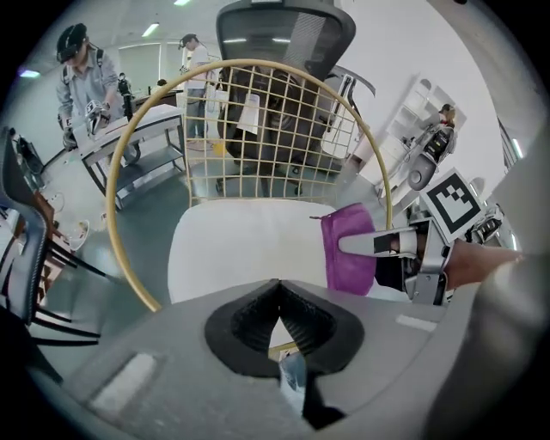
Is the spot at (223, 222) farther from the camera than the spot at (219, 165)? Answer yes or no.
No
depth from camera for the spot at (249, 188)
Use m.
Close to 0.940 metres.
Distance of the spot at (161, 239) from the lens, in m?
Looks like 0.563 metres.
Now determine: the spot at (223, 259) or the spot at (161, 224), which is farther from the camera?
The spot at (161, 224) is further away.
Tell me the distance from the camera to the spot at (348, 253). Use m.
Around 0.171 metres.
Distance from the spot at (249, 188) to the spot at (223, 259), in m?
About 0.806 metres apart.
